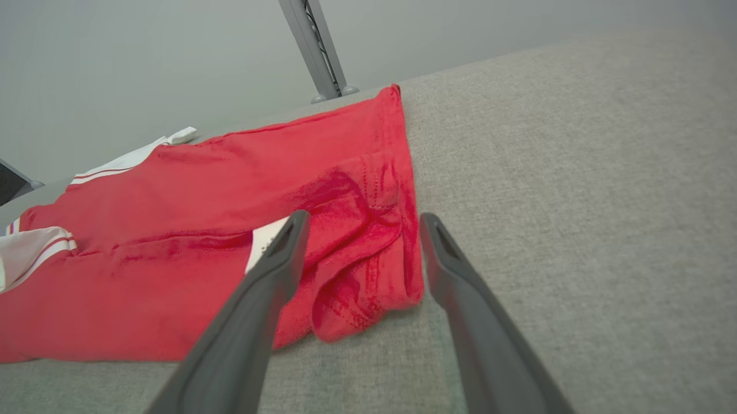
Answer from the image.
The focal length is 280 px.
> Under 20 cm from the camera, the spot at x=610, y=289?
yes
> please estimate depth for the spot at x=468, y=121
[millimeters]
204 mm
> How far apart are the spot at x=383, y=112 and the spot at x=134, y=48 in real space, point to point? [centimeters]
59.8 cm
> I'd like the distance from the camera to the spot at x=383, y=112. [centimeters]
22.0 cm
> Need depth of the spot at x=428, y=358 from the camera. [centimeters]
11.1 cm
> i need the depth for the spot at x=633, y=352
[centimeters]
9.6 cm
